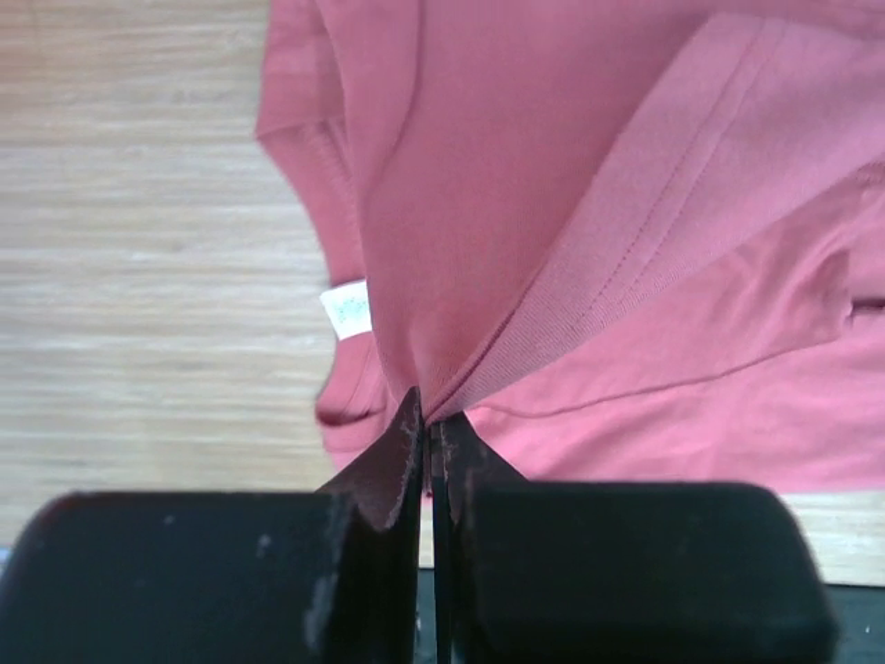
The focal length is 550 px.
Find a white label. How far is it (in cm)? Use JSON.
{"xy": [346, 303], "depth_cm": 27.1}
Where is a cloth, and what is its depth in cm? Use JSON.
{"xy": [533, 172], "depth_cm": 20.3}
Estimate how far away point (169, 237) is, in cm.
26.7
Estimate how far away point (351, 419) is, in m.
0.31
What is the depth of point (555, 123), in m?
0.20
